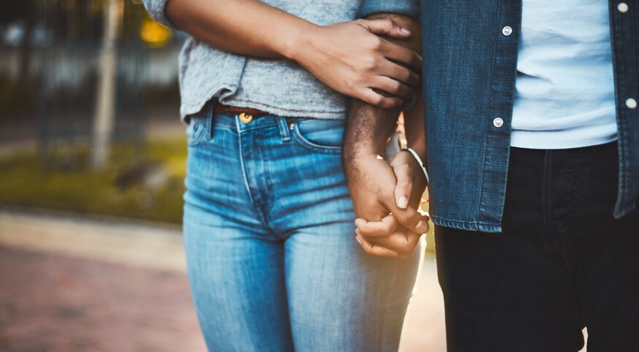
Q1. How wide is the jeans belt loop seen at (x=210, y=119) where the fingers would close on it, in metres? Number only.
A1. 0.01

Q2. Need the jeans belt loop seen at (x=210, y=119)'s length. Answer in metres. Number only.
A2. 0.05

